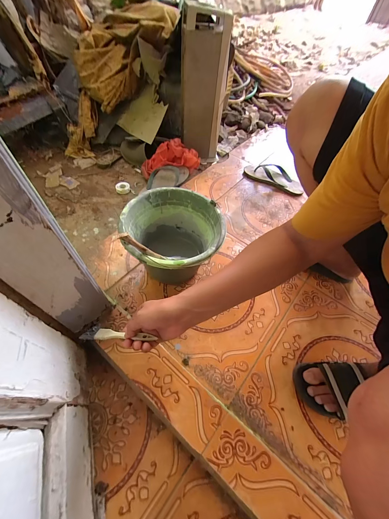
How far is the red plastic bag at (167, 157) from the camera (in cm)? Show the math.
Opposite edges: (141, 167), (200, 158)
Actual size ~ 23.6 cm
Size in pixels = sqrt((200 - 141)**2 + (167 - 158)**2) = 60 px
Focal length ~ 220 px
Depth = focal length * actual size / size in pixels = 220 * 23.6 / 60 = 86.5 cm
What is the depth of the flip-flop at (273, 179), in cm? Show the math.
Opposite edges: (244, 167), (303, 191)
Actual size ~ 25.6 cm
Size in pixels = sqrt((303 - 244)**2 + (191 - 167)**2) = 64 px
Depth = focal length * actual size / size in pixels = 220 * 25.6 / 64 = 88.0 cm
